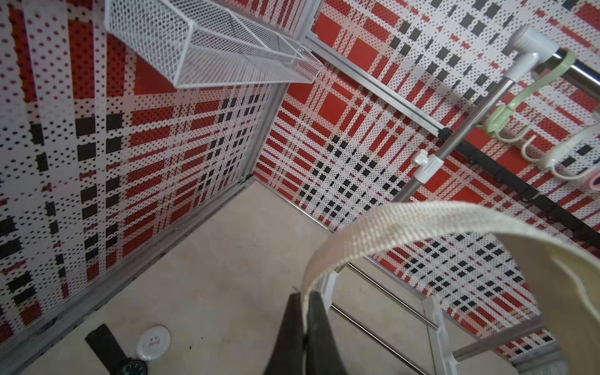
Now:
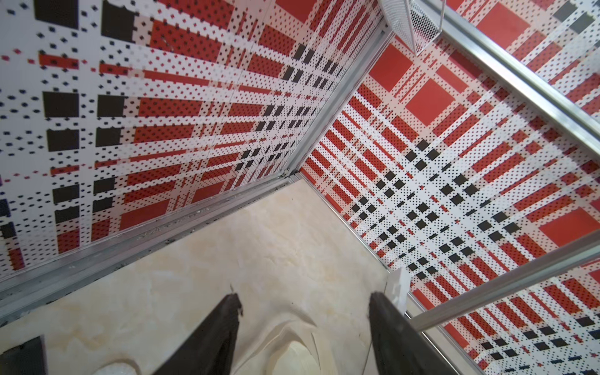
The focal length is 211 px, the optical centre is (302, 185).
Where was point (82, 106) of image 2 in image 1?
[98, 190]
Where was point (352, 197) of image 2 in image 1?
[298, 186]
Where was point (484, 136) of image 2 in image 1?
[371, 127]
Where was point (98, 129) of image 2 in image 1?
[107, 198]
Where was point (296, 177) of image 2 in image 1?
[251, 181]
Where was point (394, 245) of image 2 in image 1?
[335, 214]
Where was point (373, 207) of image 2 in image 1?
[314, 190]
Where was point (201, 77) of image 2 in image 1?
[161, 147]
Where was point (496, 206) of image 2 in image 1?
[389, 172]
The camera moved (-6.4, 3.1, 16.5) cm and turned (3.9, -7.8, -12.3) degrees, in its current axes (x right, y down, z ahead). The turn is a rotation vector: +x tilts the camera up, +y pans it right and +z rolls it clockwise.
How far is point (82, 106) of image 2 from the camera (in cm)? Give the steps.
In image 1: (98, 190)
Lens distortion: small
Corrected for the turn = (98, 190) rotated by (-3.9, 7.8, 12.3) degrees = (149, 167)
Parallax in x = 149 - 82 = 67 px
Pixels from centre = 149 - 302 = -153 px
Depth = (focal length · move right - pixels from centre · move ahead) / parallax = (211 · (-6.4) - (-153) · 16.5) / 67 = (-1350.4 - (-2524.5)) / 67 = 1174.1 / 67 = 17.5 cm
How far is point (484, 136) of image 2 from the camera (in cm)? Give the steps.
In image 1: (371, 127)
Lens distortion: small
Corrected for the turn = (371, 127) rotated by (-3.9, 7.8, 12.3) degrees = (413, 159)
Parallax in x = 413 - 484 = -71 px
Pixels from centre = 413 - 302 = 111 px
Depth = (focal length · move right - pixels from centre · move ahead) / parallax = (211 · (-6.4) - 111 · 16.5) / (-71) = (-1350.4 - 1831.5) / (-71) = -3181.9 / (-71) = 44.8 cm
